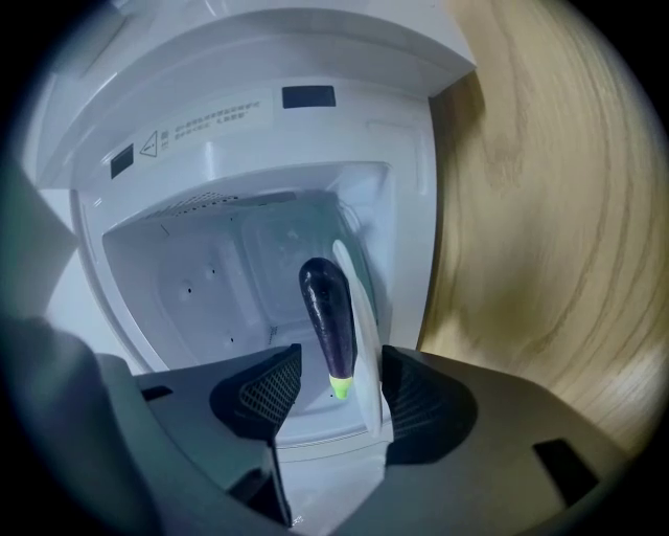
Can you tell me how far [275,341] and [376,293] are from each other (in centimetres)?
30.5

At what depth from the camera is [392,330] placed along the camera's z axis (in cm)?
11.2

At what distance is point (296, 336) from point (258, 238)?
23.5cm

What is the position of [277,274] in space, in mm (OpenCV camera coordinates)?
(-124, 16, 314)

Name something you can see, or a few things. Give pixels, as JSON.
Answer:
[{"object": "plate", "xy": [361, 315]}, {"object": "microwave", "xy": [241, 116]}, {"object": "eggplant", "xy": [326, 315]}, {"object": "table", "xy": [523, 210]}]

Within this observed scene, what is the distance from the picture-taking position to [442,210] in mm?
99

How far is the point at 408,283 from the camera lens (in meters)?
0.099

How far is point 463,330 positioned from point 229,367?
14.3 cm

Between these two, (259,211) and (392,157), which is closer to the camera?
(392,157)

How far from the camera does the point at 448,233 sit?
0.325 feet

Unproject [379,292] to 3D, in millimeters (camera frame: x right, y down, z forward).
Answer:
(32, 19, 116)

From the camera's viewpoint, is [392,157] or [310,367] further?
[310,367]

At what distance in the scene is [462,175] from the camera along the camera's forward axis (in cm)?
7.5

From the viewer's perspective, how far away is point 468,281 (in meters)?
0.088

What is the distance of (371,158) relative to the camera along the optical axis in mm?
65

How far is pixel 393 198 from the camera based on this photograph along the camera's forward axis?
7.7cm

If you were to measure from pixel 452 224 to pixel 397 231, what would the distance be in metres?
0.049
